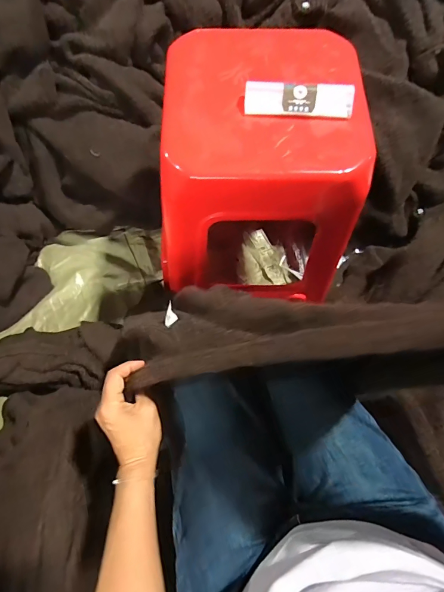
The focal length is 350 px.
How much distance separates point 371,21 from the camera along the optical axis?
29.19 inches

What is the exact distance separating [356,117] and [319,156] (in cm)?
7.9

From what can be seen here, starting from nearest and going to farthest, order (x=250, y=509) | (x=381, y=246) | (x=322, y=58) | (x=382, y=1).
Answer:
1. (x=250, y=509)
2. (x=322, y=58)
3. (x=382, y=1)
4. (x=381, y=246)

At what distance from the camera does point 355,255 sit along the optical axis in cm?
99.6

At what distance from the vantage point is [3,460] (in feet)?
2.198

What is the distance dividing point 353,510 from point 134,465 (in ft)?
0.931

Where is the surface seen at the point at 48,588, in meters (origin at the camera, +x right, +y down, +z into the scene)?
(-0.234, 0.392, 0.471)

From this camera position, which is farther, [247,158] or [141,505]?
[247,158]

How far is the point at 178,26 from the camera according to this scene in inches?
30.72

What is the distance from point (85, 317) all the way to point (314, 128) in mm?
711

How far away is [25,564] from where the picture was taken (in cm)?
49.4

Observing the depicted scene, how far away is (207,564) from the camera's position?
411 mm

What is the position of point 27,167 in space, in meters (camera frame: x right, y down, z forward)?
(-0.481, -0.319, 0.869)

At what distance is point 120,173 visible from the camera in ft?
2.867

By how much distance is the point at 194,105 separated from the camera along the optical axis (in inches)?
20.22

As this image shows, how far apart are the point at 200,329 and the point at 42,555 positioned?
0.409 metres

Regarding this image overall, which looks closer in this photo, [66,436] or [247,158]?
[247,158]

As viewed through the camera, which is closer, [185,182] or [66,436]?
[185,182]

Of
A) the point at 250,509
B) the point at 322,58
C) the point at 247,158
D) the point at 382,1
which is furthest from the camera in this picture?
the point at 382,1

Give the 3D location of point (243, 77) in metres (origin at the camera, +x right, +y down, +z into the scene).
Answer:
(0.033, -0.343, 0.551)

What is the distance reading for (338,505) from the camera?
447mm

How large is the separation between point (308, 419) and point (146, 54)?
0.825 m

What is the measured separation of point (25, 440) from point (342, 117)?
0.774 metres
